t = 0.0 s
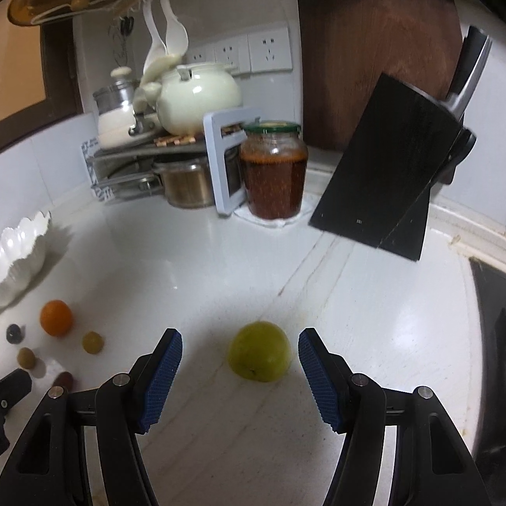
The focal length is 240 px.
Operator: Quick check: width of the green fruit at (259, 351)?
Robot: About 4.6 centimetres
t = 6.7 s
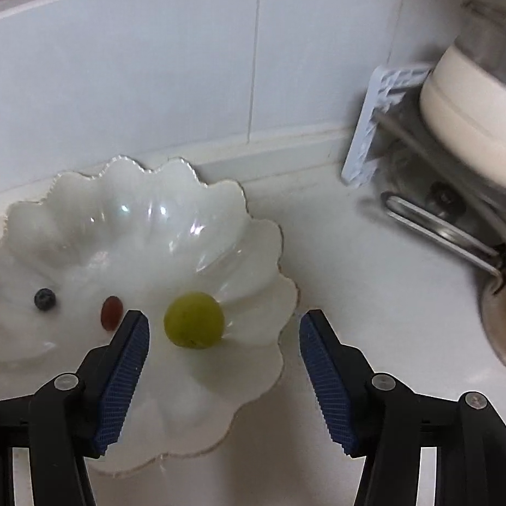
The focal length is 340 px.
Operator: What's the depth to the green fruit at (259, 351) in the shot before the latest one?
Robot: About 15.8 centimetres
